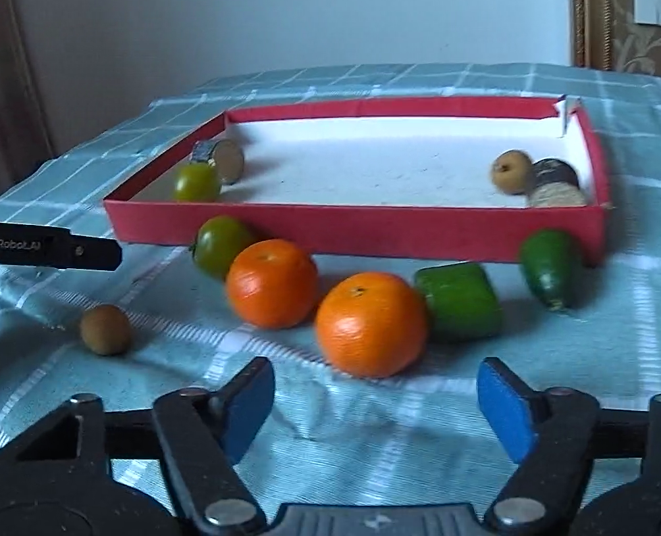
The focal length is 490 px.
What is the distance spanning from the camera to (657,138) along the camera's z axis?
0.359 m

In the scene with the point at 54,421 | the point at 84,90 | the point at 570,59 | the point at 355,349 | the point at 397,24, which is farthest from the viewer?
the point at 84,90

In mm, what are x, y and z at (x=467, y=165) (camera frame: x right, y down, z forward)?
(100, -76, 348)

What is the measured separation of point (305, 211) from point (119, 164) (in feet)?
1.077

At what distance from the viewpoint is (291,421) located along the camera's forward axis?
7.26 inches

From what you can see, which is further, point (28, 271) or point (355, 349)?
point (28, 271)

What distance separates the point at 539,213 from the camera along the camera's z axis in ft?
0.723

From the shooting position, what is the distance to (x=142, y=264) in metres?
0.307

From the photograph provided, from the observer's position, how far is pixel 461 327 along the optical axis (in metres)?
0.192

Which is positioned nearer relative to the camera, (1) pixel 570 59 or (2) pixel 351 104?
(2) pixel 351 104

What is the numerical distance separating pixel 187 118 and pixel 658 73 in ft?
2.757

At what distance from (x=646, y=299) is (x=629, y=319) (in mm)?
20

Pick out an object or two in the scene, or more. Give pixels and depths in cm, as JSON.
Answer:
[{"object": "small brown fruit", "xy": [105, 330], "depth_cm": 22.6}]

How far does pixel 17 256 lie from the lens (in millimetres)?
205

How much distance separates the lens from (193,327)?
0.242m

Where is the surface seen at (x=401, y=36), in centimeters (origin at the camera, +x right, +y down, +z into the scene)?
(13.1, -45.2, 88.0)

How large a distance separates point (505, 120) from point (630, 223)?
6.27 inches

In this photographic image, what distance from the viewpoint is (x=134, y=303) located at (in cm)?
27.0
